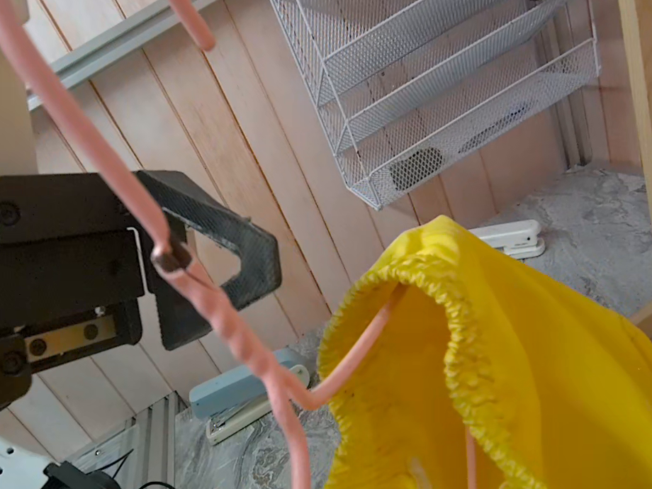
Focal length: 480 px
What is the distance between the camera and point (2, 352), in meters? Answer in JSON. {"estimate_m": 0.141}
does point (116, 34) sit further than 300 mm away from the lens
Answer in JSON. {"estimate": true}
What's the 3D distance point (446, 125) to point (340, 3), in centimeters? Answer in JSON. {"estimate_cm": 18.2}
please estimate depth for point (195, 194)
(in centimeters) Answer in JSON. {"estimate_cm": 17.4}
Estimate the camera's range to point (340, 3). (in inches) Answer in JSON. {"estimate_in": 22.8}
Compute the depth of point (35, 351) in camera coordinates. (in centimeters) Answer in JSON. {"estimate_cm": 15.5}
